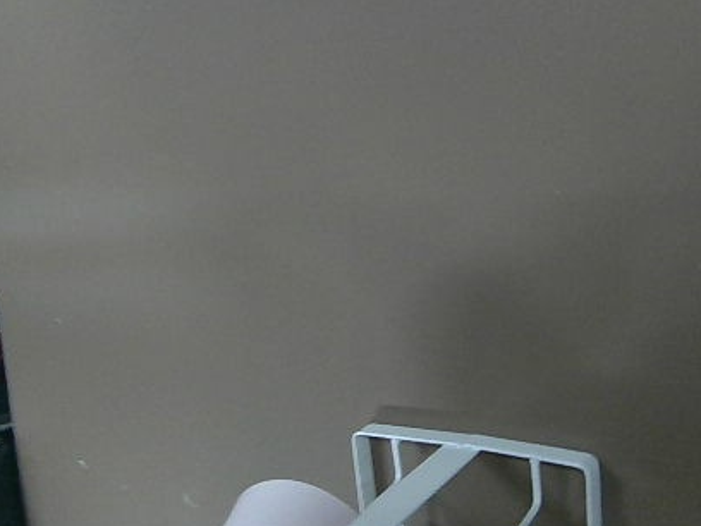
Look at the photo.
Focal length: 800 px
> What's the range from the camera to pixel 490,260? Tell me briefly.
384 mm or so.
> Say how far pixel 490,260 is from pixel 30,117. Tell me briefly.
The distance is about 348 mm.
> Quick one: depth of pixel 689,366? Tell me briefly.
Looks like 339 mm.
